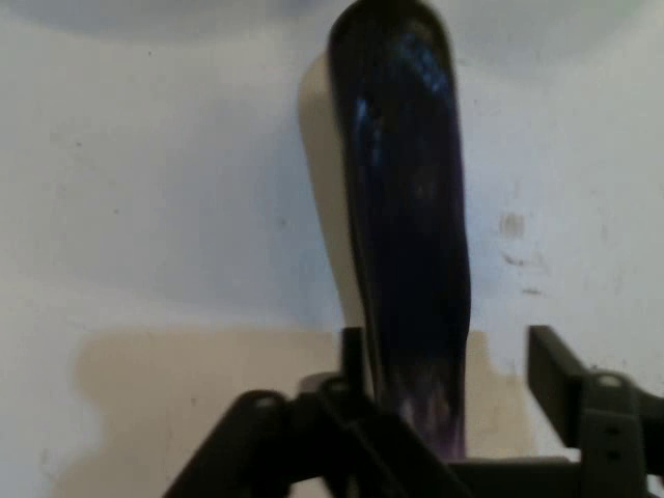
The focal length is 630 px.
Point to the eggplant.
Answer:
(406, 229)

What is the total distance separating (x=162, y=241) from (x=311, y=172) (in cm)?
6.1

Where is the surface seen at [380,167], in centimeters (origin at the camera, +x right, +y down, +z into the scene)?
(1.5, -2.5, 19.5)

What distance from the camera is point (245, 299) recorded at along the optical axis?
233 millimetres

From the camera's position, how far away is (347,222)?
0.235m

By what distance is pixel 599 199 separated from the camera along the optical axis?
0.783 ft

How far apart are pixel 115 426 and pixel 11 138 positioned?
0.372 feet

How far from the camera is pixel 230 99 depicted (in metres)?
0.238

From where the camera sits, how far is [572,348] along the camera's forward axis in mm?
235

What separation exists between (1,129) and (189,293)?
3.65 inches

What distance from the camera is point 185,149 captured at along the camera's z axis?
9.31 inches

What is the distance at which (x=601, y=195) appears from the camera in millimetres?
239

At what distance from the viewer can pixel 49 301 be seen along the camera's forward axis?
23.2cm

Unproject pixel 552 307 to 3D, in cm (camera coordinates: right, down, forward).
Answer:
(8.2, 2.2, 23.5)

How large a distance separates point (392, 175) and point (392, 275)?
0.032 meters
